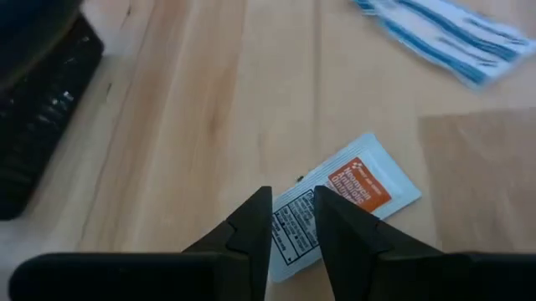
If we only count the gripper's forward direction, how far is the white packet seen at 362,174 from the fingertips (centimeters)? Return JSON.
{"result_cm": 0.6}
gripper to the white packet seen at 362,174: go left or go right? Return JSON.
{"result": "right"}
